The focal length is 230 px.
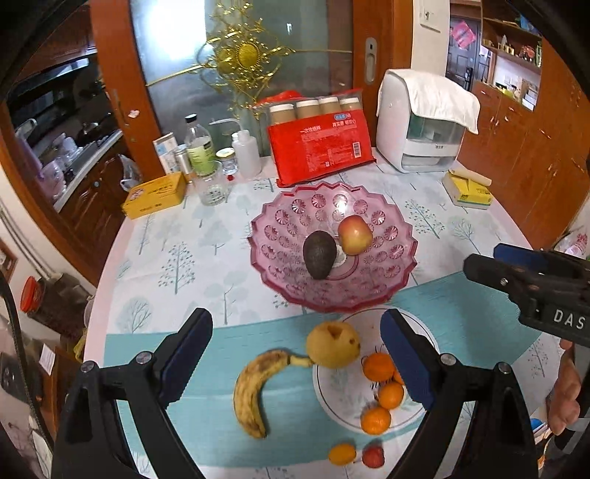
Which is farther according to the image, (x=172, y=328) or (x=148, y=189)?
(x=148, y=189)

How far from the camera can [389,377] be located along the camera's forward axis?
25.0cm

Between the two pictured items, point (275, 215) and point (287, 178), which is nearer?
point (275, 215)

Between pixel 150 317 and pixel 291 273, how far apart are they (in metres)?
0.28

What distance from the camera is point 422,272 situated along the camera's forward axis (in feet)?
1.23

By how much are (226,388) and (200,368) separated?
5.4cm

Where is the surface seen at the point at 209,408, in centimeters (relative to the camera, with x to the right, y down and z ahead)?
(-12.3, 23.2, 25.4)

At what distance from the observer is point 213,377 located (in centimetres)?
28.6

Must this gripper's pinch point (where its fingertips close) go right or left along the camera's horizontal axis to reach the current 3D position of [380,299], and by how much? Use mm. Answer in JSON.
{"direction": "right", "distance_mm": 114}

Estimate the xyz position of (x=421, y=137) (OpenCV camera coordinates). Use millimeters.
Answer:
(339, -299, 478)

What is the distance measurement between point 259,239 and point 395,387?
0.30m

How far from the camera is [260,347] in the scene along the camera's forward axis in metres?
0.32

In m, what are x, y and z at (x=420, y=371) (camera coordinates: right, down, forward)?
(0.048, 0.046, 0.066)

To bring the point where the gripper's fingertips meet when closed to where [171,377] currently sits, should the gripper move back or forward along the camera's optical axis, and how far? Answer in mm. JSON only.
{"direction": "back", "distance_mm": 64}

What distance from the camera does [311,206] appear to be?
0.45 metres

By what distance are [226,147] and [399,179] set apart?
0.52 metres

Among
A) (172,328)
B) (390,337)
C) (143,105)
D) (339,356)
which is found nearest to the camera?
(390,337)

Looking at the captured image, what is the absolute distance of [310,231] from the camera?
440mm

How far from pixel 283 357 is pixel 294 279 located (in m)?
0.12

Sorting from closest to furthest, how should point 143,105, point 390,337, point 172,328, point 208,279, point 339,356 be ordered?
point 390,337, point 339,356, point 172,328, point 208,279, point 143,105

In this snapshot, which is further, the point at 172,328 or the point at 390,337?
the point at 172,328

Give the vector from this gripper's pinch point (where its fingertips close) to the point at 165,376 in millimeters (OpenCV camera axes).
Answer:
(-46, 11, -67)

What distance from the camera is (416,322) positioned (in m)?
0.32

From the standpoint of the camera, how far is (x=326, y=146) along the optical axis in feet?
1.66

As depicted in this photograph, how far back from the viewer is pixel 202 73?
452mm

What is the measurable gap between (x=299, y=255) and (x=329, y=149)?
28.5 cm

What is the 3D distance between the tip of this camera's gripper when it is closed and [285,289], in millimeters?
177
